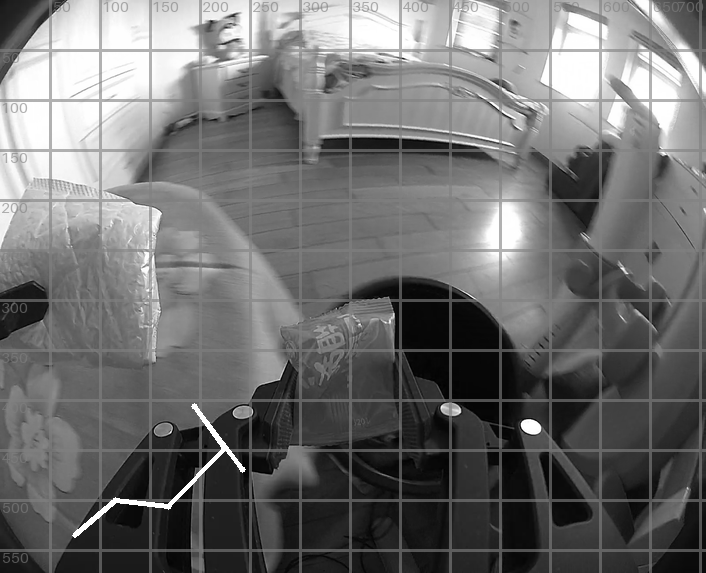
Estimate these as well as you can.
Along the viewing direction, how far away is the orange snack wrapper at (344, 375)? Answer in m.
0.102
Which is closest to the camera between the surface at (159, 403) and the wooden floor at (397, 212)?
surface at (159, 403)
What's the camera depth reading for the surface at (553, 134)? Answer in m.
1.914
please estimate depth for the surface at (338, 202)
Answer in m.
1.149
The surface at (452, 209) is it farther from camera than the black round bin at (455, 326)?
yes
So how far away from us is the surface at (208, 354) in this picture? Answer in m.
0.161
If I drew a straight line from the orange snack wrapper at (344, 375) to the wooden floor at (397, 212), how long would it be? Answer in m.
1.145
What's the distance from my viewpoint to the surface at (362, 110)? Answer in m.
1.214
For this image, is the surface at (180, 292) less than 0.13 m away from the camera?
no
